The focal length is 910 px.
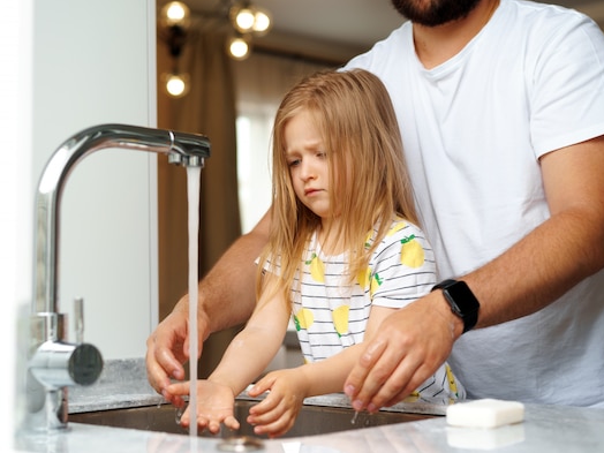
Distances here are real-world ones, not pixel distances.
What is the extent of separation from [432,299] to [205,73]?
16.4 ft

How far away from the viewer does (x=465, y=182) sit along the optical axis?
1.59m

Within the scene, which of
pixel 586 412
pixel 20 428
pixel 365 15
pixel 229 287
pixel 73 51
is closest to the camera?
pixel 20 428

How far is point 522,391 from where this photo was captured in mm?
1600

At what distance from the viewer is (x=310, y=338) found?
156cm

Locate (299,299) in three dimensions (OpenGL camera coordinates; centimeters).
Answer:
(0, -13, -159)

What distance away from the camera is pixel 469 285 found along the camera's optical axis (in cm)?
118

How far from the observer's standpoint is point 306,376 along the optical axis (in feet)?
4.27

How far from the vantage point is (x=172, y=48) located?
16.9ft

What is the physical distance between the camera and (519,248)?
127 centimetres

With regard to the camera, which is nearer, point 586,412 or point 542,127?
point 586,412

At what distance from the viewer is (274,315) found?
5.26ft

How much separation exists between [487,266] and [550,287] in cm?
10

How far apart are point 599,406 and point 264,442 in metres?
0.93

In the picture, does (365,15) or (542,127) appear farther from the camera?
(365,15)

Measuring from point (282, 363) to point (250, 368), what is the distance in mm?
1895

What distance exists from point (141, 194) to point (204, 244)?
4176 millimetres

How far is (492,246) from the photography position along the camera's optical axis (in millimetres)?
1560

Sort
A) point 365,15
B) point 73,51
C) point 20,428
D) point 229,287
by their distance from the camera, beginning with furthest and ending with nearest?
point 365,15
point 229,287
point 73,51
point 20,428

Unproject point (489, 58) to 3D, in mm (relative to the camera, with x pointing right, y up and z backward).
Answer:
(324, 291, -1574)

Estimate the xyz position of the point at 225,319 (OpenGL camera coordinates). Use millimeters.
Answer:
(-141, -172, -1682)

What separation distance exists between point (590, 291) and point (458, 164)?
322mm

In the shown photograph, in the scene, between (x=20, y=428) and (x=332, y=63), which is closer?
(x=20, y=428)
